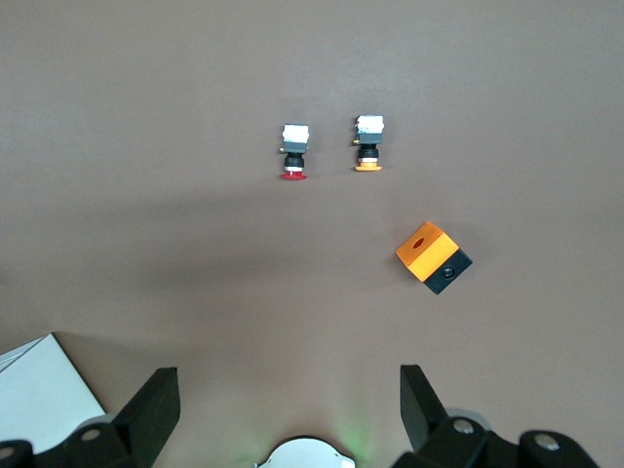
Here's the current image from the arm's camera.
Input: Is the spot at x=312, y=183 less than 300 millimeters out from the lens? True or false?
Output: False.
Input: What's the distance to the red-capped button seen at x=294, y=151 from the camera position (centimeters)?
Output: 53.5 centimeters.
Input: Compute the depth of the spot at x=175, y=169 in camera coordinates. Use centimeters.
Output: 56.4 centimeters.
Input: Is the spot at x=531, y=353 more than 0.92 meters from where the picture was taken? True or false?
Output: False.
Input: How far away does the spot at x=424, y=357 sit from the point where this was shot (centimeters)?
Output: 66.3 centimeters.
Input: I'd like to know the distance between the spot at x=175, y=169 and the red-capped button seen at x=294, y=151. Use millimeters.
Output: 183 millimeters.
